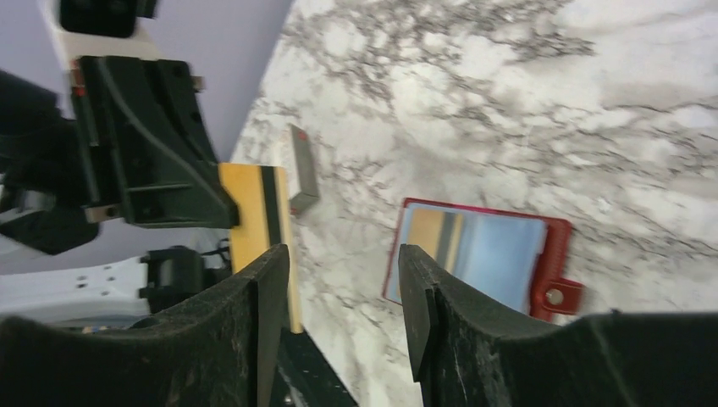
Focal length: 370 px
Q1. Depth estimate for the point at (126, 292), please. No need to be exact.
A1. Around 43 centimeters.

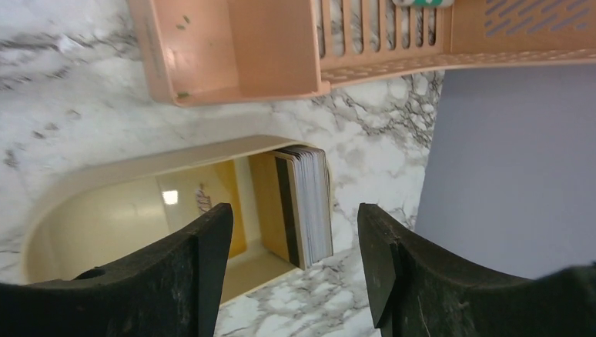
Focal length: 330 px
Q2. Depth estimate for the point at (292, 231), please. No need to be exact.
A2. Around 24 centimeters.

